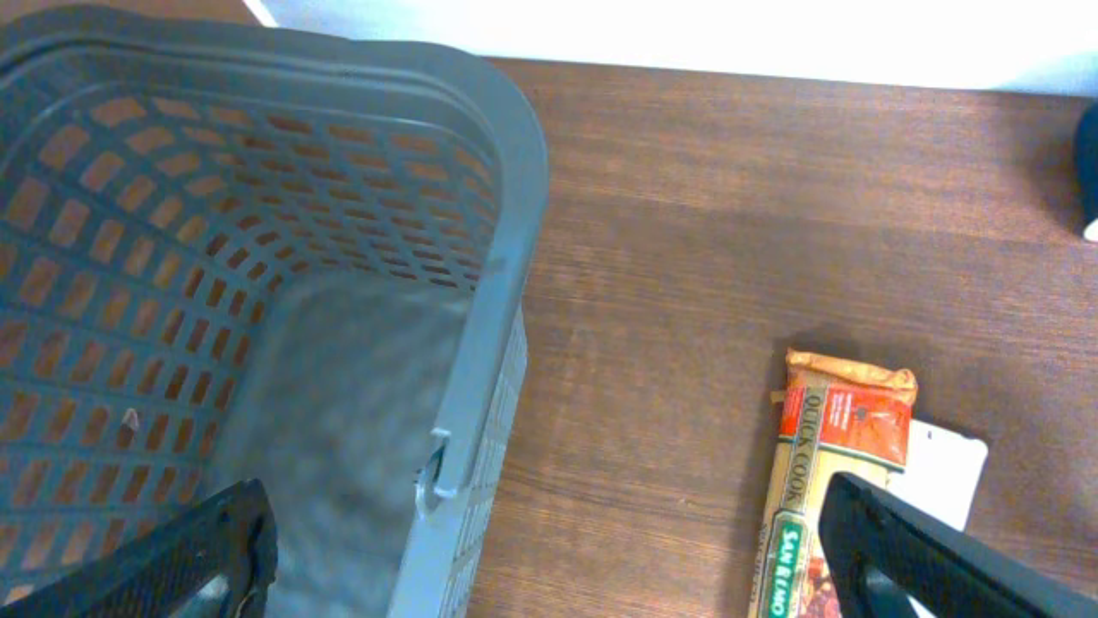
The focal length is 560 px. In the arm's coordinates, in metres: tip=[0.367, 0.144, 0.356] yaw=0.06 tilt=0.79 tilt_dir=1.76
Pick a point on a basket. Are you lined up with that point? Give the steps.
Basket: at (271, 187)
Where the gripper would land, going straight down: (606, 503)
Gap right in the image ~ -0.213 m
Gap up in the image ~ 0.196 m
Image right, in the arm's axes = (cos(yaw), sin(yaw)) = (cos(0.06), sin(0.06)) = (0.998, 0.060)
Image up, in the arm's axes = (-sin(yaw), cos(yaw)) = (-0.060, 0.998)
Move = gap right * image right + gap up * image up = -0.213 * (0.998, 0.060) + 0.196 * (-0.060, 0.998) = (-0.224, 0.183) m
Target = tip + move = (0.367, 0.144) + (-0.224, 0.183) = (0.143, 0.327) m
Length of the move = sqrt((-0.224)**2 + 0.183**2) = 0.289 m
Lined up (within 0.02 m)? 0.289 >= 0.02, so no
